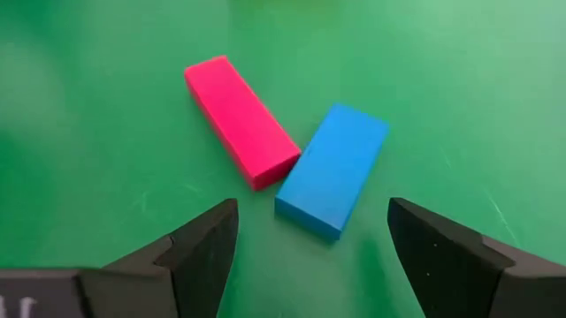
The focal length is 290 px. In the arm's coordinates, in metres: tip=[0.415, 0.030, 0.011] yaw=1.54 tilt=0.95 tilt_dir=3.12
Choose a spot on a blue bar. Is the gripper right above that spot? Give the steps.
Blue bar: pixel (333, 170)
Going straight down, the gripper lands at: (311, 211)
Gap right in the picture: about 0.010 m
Gap up in the picture: about 0.019 m
Picture right, in the arm's axes = (cos(yaw), sin(yaw)) = (cos(1.54), sin(1.54)) = (0.031, 1.000)
Picture up, in the arm's axes = (-sin(yaw), cos(yaw)) = (-1.000, 0.031)
Move = gap right * picture right + gap up * picture up = 0.010 * (0.031, 1.000) + 0.019 * (-1.000, 0.031) = (-0.019, 0.011) m
Goal = tip + move = (0.415, 0.030) + (-0.019, 0.011) = (0.396, 0.041) m
Length of the move = sqrt((-0.019)^2 + 0.011^2) = 0.022 m
Lined up (within 0.02 m)? 0.022 >= 0.02, so no
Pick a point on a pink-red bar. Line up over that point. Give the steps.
Pink-red bar: pixel (240, 119)
Going straight down, the gripper lands at: (311, 211)
Gap right in the picture: about -0.031 m
Gap up in the picture: about 0.046 m
Picture right, in the arm's axes = (cos(yaw), sin(yaw)) = (cos(1.54), sin(1.54)) = (0.031, 1.000)
Picture up, in the arm's axes = (-sin(yaw), cos(yaw)) = (-1.000, 0.031)
Move = gap right * picture right + gap up * picture up = -0.031 * (0.031, 1.000) + 0.046 * (-1.000, 0.031) = (-0.047, -0.030) m
Goal = tip + move = (0.415, 0.030) + (-0.047, -0.030) = (0.368, 0.000) m
Length of the move = sqrt((-0.047)^2 + (-0.030)^2) = 0.056 m
Lined up to begin with (within 0.02 m)? 0.056 >= 0.02, so no
